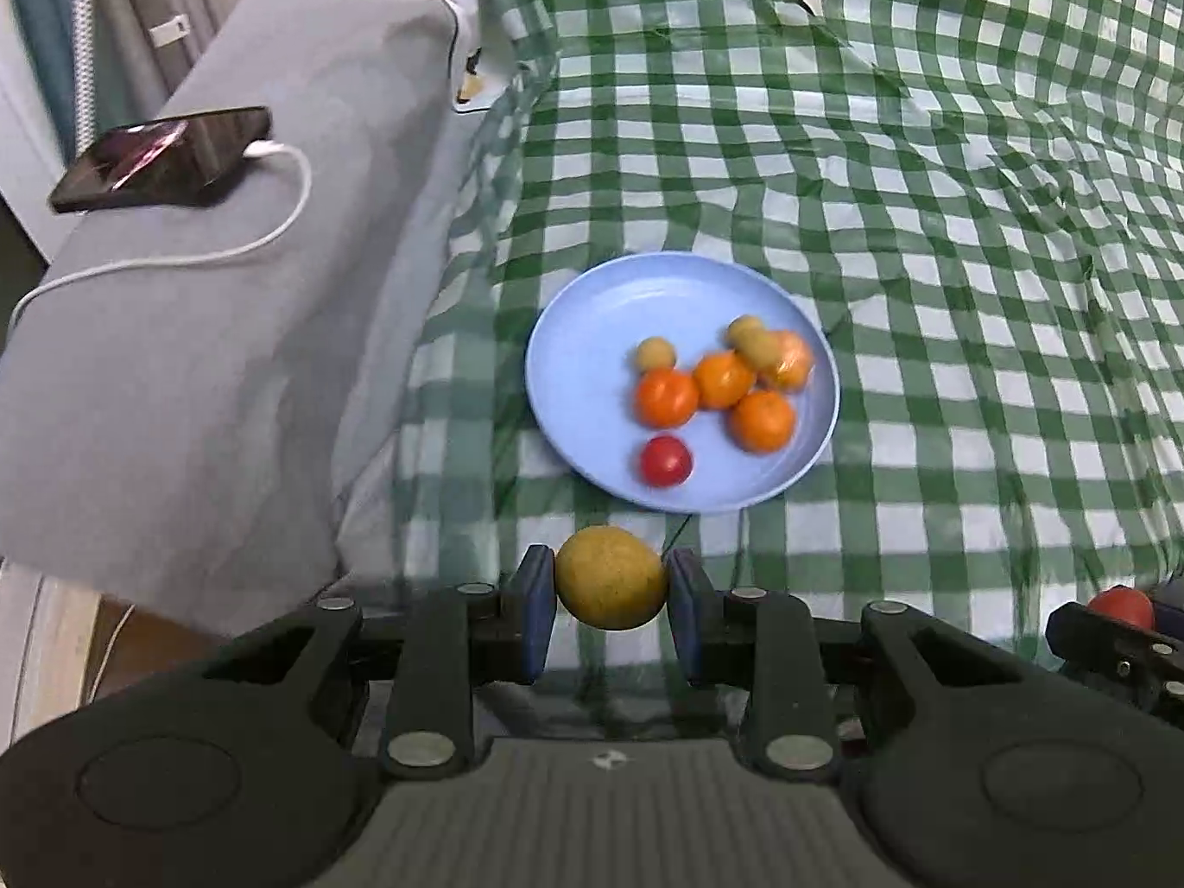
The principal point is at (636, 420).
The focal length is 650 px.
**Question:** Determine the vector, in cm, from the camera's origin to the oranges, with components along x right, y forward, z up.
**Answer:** 6.7, 38.9, 1.6

